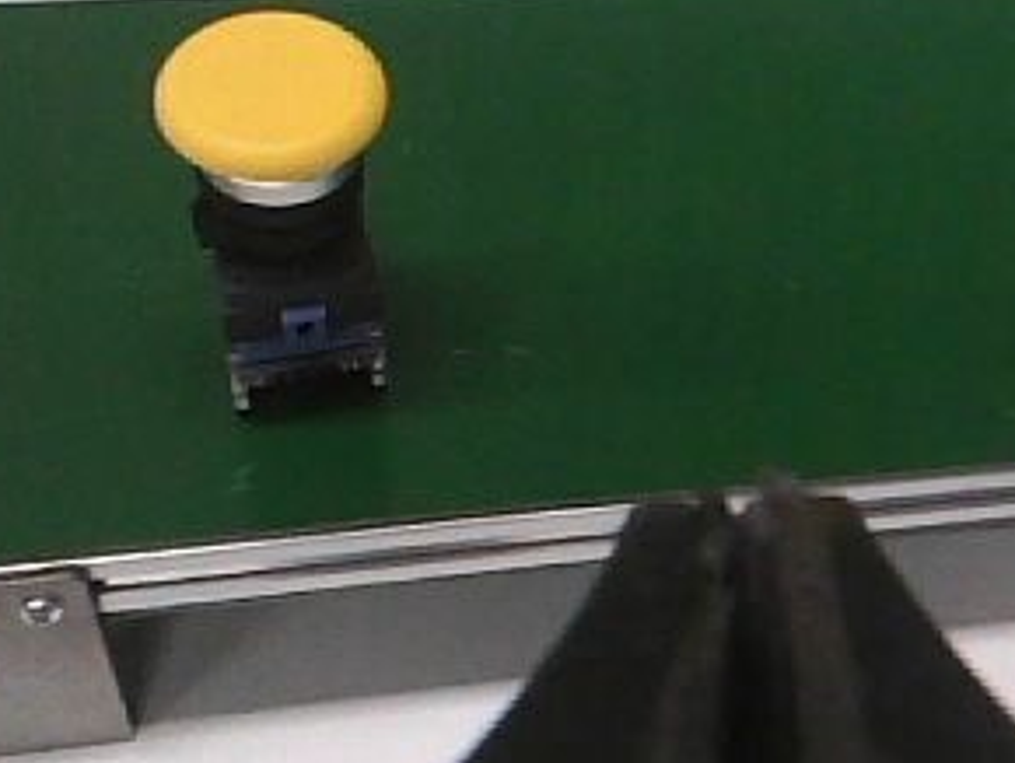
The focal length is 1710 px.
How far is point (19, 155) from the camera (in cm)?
37.2
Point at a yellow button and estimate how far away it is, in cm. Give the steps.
Position in the image: (271, 92)
Opposite edges: (155, 96), (386, 96)
Apparent size = 386 − 155 = 231 px
True size ≈ 3.8 cm
Distance = focal length × true size / apparent size = 1710 × 3.8 / 231 = 28.1 cm
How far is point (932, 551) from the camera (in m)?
0.413
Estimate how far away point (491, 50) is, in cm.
41.1
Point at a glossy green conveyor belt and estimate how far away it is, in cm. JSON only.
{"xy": [880, 222], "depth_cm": 38.8}
